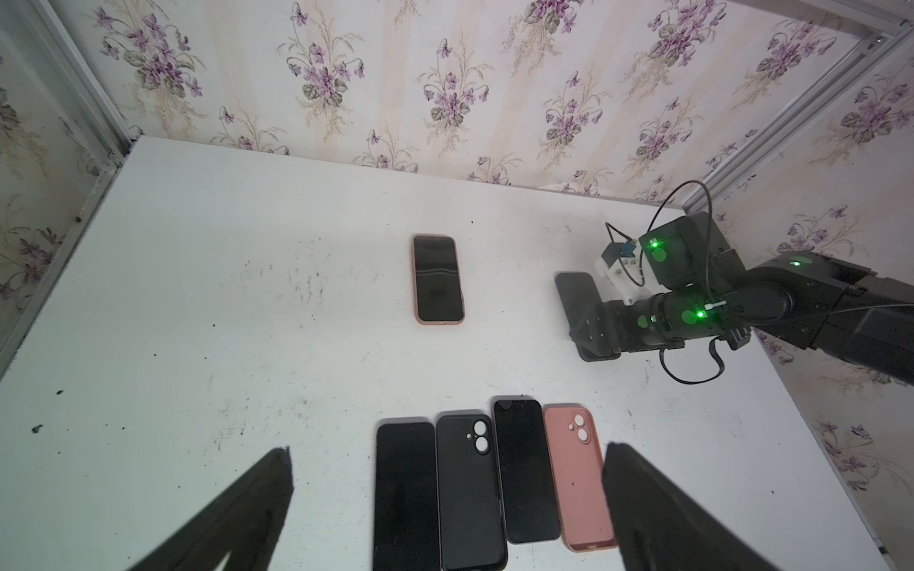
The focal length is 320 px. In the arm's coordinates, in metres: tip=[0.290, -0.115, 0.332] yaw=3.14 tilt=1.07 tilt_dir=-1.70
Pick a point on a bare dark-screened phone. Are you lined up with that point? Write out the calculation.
Bare dark-screened phone: pixel (407, 548)
Where the gripper would land if lowered straight down: (382, 499)
Offset right in the image ≈ 0.030 m
Offset up in the image ≈ -0.040 m
Image right, in the arm's axes = (cos(yaw), sin(yaw)) = (cos(3.14), sin(3.14)) = (-1.000, 0.002)
Image up, in the arm's axes = (-sin(yaw), cos(yaw)) = (-0.002, -1.000)
Move = offset right × image right + offset up × image up = 0.030 × (-1.000, 0.002) + (-0.040) × (-0.002, -1.000) = (-0.030, 0.040) m
Goal = tip + move = (0.290, -0.115) + (-0.030, 0.040) = (0.260, -0.075) m
Length of the move = √((-0.030)² + 0.040²) = 0.050 m
Lined up (within 0.02 m)? 0.050 ≥ 0.02, so no
